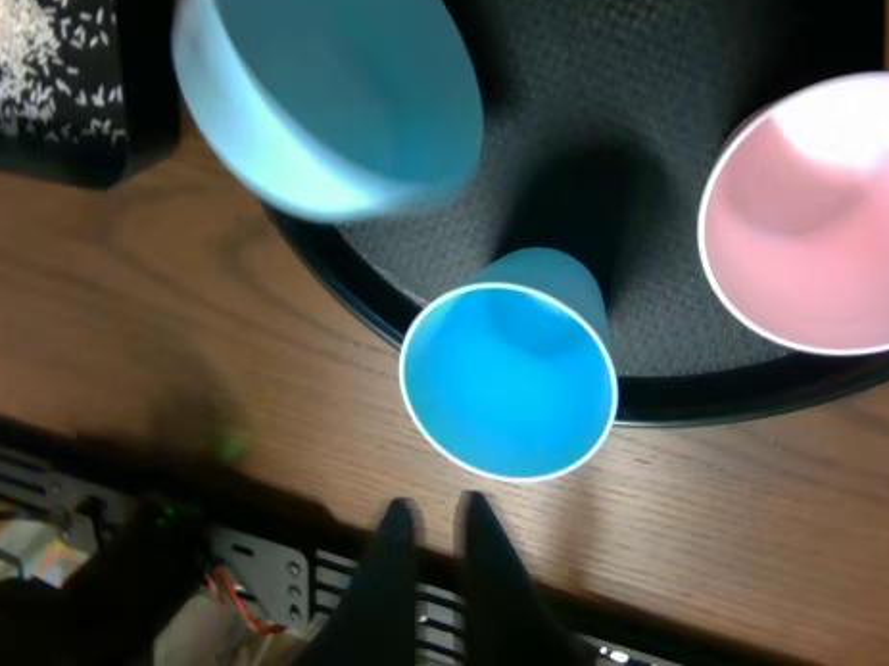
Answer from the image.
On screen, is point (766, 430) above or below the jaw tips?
Above.
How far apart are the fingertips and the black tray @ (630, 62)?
Approximately 213 mm.
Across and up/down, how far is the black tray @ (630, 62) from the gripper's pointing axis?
Right 73 mm; up 61 mm.
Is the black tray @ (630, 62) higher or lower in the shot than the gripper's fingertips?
Higher.
